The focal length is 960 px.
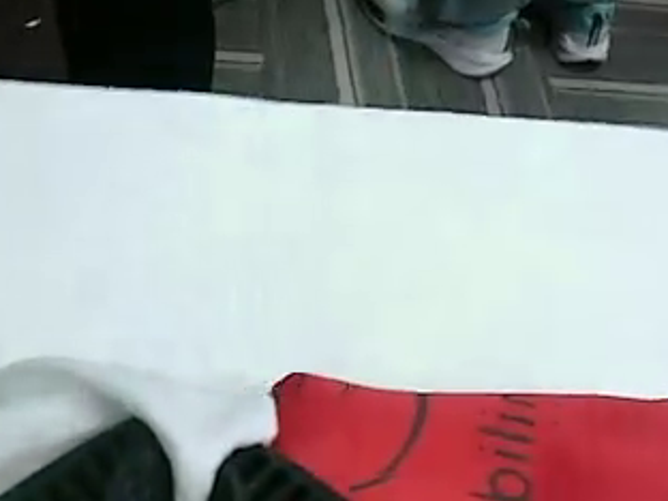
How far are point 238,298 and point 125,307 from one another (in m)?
0.045

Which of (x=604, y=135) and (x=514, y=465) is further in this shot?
(x=604, y=135)

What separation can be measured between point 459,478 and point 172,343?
4.96 inches

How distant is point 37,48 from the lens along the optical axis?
129.9 centimetres

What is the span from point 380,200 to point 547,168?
0.274 ft

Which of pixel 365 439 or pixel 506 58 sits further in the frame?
pixel 506 58

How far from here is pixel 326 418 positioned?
0.295 m

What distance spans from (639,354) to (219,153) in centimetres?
19.3

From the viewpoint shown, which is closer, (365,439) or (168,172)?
(365,439)

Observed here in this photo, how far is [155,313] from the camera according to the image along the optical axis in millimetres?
368

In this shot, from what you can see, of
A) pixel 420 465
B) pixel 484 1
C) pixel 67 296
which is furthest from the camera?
pixel 484 1

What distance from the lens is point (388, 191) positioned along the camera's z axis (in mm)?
428

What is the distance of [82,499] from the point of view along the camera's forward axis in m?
0.111

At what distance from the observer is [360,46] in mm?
1546

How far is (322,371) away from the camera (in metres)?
0.367

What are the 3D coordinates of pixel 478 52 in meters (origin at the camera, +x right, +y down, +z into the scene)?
(0.217, -0.300, 1.524)

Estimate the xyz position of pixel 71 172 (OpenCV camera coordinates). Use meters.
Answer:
(-0.111, -0.033, 0.401)

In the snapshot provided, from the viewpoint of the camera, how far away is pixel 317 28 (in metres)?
1.553

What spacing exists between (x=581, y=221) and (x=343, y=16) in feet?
3.953

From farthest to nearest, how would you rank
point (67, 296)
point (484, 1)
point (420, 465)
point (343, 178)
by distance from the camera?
point (484, 1), point (343, 178), point (67, 296), point (420, 465)

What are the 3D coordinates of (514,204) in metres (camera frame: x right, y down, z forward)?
(0.079, -0.020, 0.437)

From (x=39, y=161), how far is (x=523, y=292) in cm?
21.0

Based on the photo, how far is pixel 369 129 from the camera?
448mm
